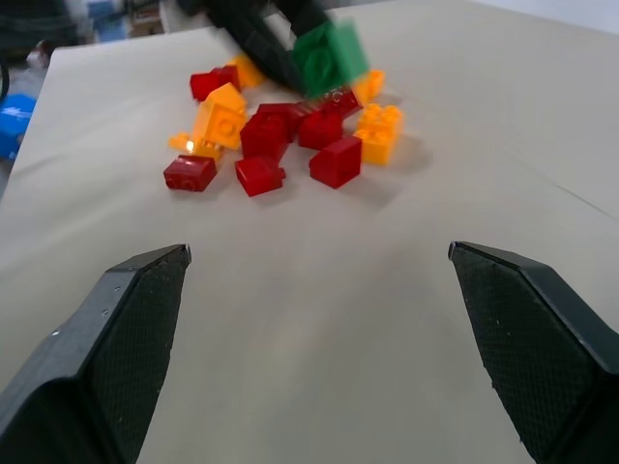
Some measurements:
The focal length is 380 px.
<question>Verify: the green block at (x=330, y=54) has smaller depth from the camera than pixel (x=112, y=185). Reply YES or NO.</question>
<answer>YES</answer>
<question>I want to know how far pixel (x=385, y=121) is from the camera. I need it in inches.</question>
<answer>about 12.2 inches</answer>
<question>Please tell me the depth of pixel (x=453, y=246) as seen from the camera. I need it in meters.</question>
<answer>about 0.101 meters</answer>
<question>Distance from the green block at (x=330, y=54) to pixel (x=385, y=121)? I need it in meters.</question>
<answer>about 0.097 meters</answer>
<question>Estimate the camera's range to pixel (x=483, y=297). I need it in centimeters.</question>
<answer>about 8.6 centimeters</answer>
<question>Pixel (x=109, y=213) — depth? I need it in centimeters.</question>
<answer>about 29.0 centimeters</answer>
